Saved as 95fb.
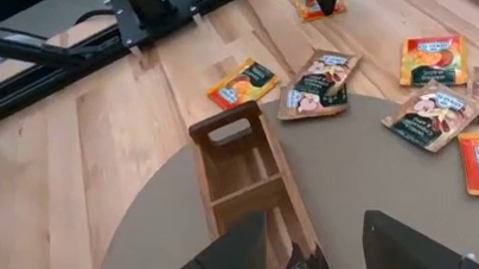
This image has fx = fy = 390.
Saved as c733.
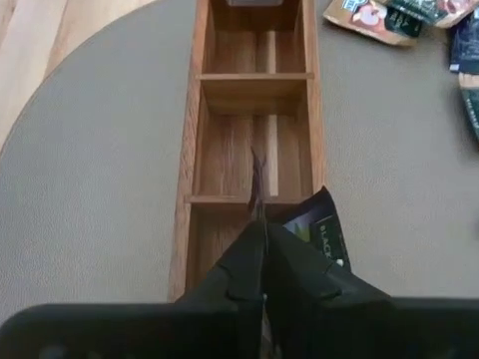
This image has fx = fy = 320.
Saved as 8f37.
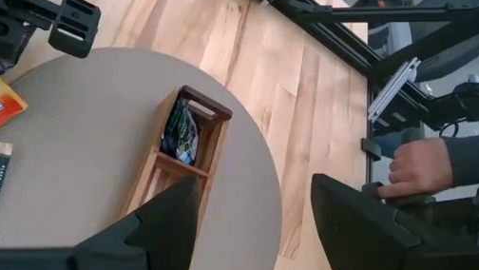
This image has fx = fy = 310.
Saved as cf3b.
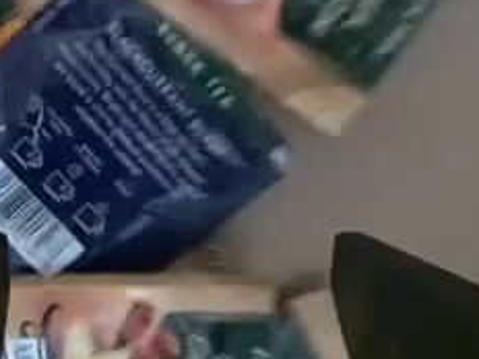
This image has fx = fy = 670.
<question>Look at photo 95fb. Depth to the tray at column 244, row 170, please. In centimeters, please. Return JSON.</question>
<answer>{"estimate_cm": 38.5}</answer>
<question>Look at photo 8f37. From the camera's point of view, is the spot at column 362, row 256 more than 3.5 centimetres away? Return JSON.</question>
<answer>{"estimate": true}</answer>
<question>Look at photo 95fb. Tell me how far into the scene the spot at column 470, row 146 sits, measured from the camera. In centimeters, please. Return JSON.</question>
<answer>{"estimate_cm": 31.4}</answer>
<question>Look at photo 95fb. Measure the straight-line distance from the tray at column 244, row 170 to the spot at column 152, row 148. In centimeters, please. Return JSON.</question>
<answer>{"estimate_cm": 13.7}</answer>
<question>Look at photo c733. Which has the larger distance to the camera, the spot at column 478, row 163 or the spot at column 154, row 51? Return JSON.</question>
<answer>{"estimate": "spot at column 154, row 51"}</answer>
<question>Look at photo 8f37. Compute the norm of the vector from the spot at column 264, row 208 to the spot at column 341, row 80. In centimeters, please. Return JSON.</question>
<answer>{"estimate_cm": 35.4}</answer>
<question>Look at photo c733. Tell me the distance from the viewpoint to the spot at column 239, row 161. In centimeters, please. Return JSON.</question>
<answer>{"estimate_cm": 22.0}</answer>
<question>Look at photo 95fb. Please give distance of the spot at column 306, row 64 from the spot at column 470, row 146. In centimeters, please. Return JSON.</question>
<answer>{"estimate_cm": 21.3}</answer>
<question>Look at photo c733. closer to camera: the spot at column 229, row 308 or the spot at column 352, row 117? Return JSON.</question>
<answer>{"estimate": "spot at column 229, row 308"}</answer>
